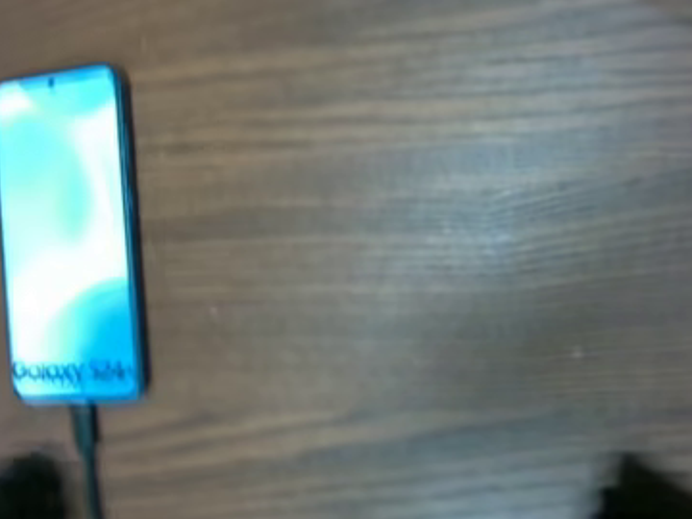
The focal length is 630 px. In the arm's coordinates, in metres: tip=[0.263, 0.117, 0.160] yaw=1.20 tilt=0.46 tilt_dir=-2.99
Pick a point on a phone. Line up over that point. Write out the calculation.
Phone: at (68, 237)
Going straight down, the gripper lands at: (447, 322)
Offset right in the image: about -0.183 m
Offset up in the image: about 0.034 m
Image right, in the arm's axes = (cos(yaw), sin(yaw)) = (cos(1.20), sin(1.20)) = (0.362, 0.932)
Image up, in the arm's axes = (-sin(yaw), cos(yaw)) = (-0.932, 0.362)
Move = offset right * image right + offset up * image up = -0.183 * (0.362, 0.932) + 0.034 * (-0.932, 0.362) = (-0.098, -0.158) m
Target = tip + move = (0.263, 0.117) + (-0.098, -0.158) = (0.165, -0.041) m
Length of the move = sqrt((-0.098)^2 + (-0.158)^2) = 0.186 m
Lined up before the move (within 0.02 m)? 0.186 >= 0.02, so no
